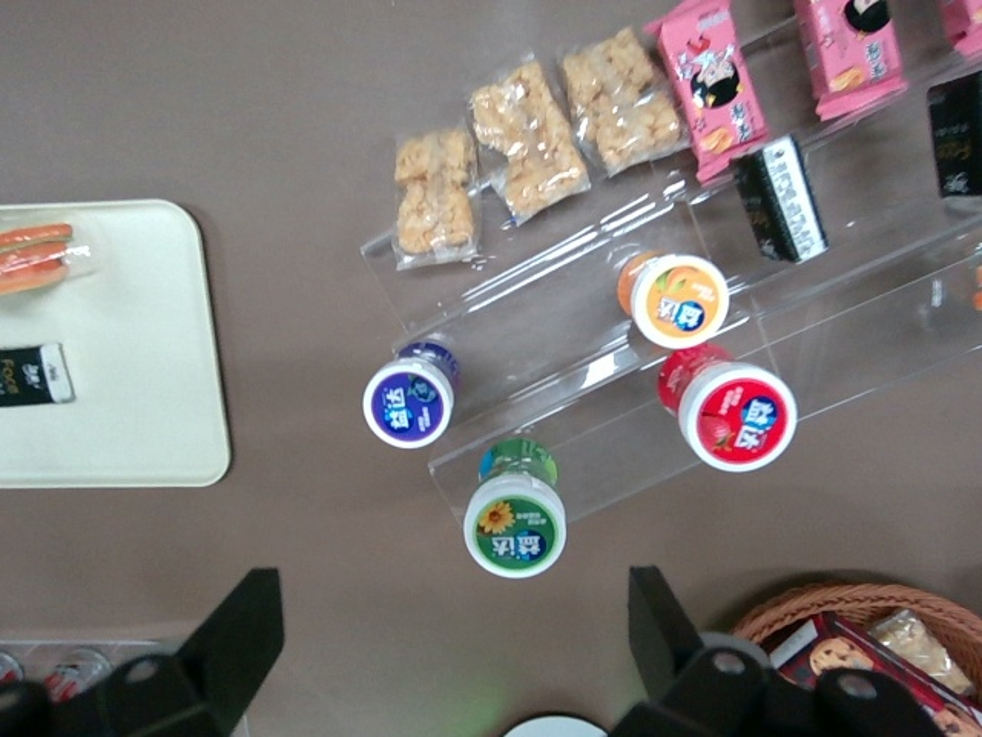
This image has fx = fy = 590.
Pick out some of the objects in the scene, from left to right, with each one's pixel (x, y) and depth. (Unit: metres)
- black snack package: [28, 375]; 0.528 m
- packaged hot dog: [32, 255]; 0.499 m
- white tray: [135, 332]; 0.545 m
- clear plastic tray: [540, 338]; 0.526 m
- orange lidded container: [675, 301]; 0.347 m
- pink snack package: [698, 46]; 0.409 m
- black snack package: [775, 194]; 0.356 m
- red cookie box: [826, 642]; 0.494 m
- pink snack package: [852, 46]; 0.404 m
- brown wicker basket: [953, 625]; 0.523 m

